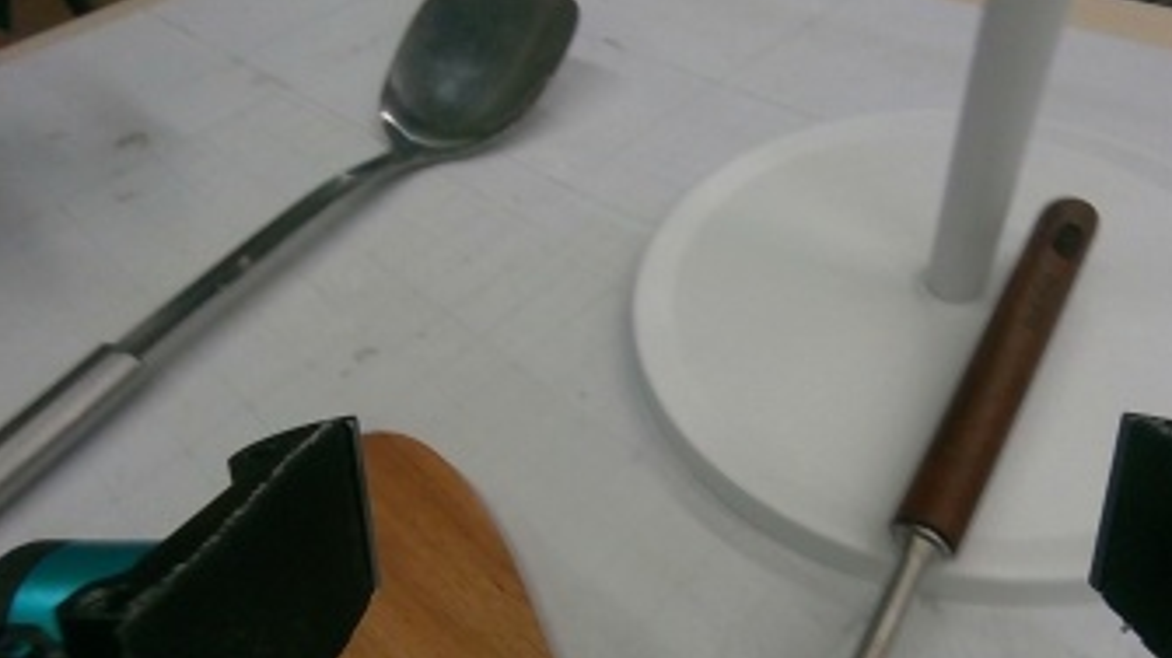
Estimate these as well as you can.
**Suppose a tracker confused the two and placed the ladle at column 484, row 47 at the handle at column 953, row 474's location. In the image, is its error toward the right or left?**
right

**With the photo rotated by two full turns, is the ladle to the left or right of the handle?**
left

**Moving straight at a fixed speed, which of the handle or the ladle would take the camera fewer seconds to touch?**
the handle

